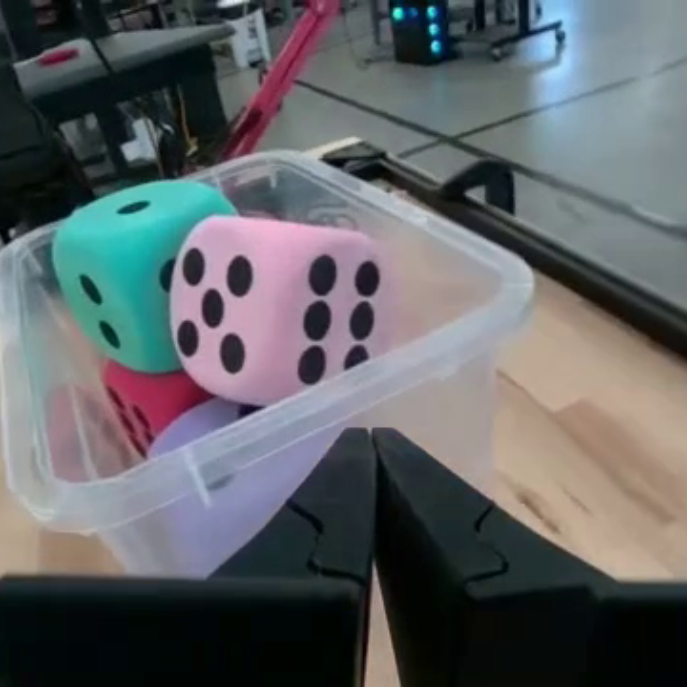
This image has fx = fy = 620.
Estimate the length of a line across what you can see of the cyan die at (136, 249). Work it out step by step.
Physical span ≈ 9.6 cm
Edges: (99, 349), (161, 182)
Span in the image = √((161 - 99)² + (349 - 182)²) = 178 px
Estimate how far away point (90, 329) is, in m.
0.340
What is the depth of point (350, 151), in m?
0.767
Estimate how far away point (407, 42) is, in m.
4.587
